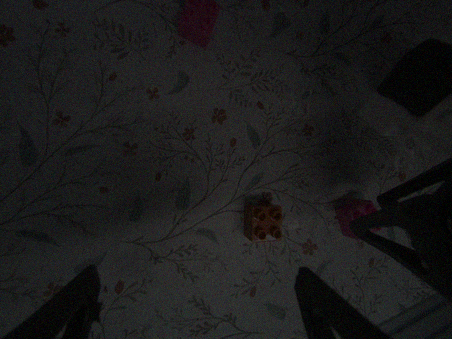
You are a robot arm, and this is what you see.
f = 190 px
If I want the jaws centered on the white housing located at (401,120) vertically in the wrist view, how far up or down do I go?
Up 5.9 centimeters

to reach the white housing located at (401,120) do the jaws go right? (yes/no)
Yes

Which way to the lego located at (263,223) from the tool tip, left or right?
Right

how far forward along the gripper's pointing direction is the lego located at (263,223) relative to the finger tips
7.9 centimeters

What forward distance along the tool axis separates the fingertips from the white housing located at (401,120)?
6.3 centimeters

